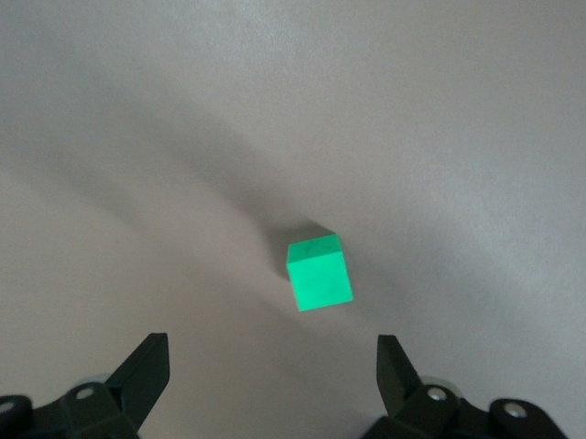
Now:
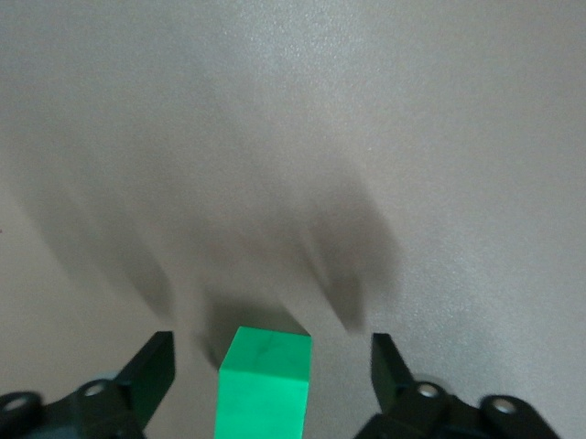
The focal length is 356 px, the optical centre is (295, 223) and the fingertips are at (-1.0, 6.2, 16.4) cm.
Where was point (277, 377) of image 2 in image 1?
[322, 255]
